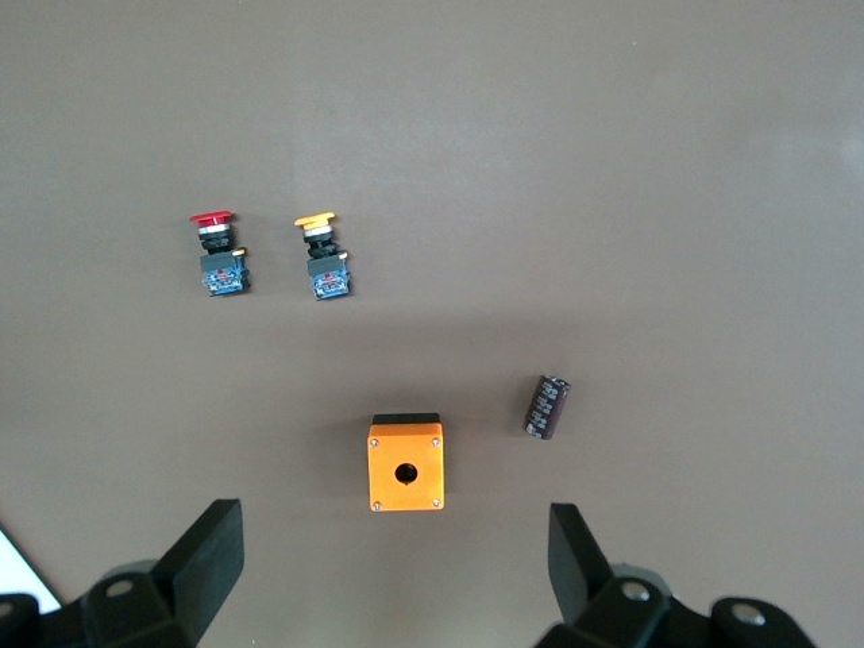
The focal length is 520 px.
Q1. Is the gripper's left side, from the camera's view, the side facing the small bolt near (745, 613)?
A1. no

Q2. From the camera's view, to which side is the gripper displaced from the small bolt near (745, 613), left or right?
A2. left

